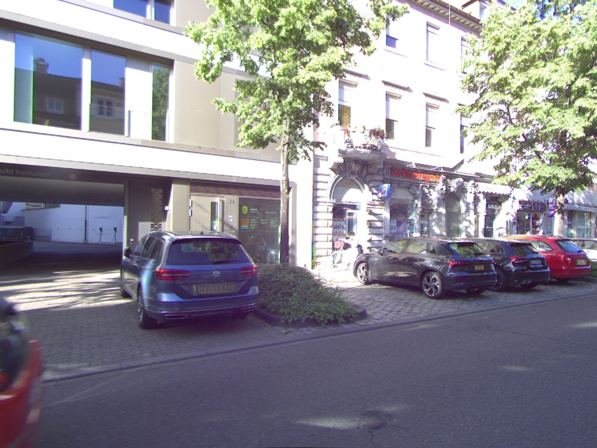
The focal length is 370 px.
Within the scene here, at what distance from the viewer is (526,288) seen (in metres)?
10.1

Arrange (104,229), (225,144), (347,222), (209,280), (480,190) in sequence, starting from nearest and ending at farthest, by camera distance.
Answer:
(209,280) < (225,144) < (347,222) < (480,190) < (104,229)

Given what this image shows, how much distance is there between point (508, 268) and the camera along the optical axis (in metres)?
9.75

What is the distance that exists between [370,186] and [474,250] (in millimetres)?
7479

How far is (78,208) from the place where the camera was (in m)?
35.5

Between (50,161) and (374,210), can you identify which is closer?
(50,161)

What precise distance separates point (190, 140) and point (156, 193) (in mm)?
3105

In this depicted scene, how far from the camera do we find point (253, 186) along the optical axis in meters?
13.1

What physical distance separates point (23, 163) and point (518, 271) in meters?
13.7

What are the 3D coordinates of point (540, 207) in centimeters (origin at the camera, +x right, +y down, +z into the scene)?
(1498, -97, 2262)

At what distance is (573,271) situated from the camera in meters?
11.2

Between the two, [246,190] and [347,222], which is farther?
[347,222]

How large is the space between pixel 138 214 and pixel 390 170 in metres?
10.4

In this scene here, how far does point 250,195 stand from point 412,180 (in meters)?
8.27

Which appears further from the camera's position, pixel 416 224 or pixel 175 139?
pixel 416 224

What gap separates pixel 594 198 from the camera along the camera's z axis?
2641cm

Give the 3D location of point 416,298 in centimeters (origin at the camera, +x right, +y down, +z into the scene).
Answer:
(270, 164, 833)

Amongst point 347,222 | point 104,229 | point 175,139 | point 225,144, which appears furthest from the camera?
point 104,229

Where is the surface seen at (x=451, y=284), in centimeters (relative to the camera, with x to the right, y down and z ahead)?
(352, 134, 841)

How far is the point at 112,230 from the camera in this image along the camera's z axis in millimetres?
31521

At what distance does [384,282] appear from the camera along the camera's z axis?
1085cm

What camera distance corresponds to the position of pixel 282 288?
6725 millimetres

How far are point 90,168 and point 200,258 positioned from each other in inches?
303
